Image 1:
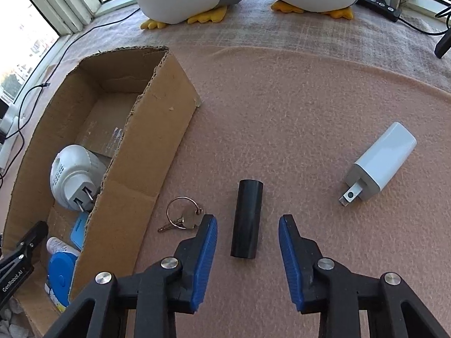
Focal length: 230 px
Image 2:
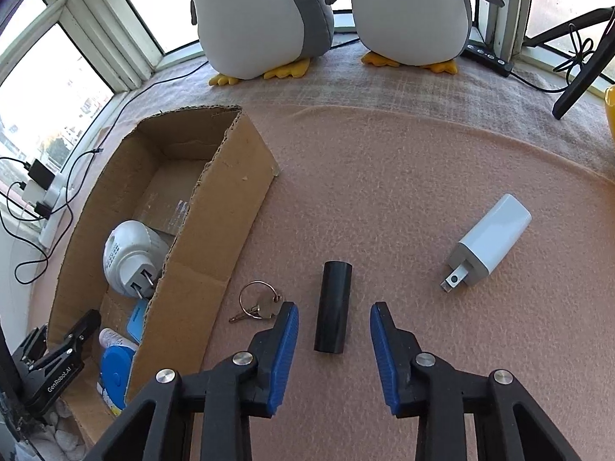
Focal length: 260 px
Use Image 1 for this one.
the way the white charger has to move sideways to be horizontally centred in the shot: left.
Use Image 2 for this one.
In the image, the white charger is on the right.
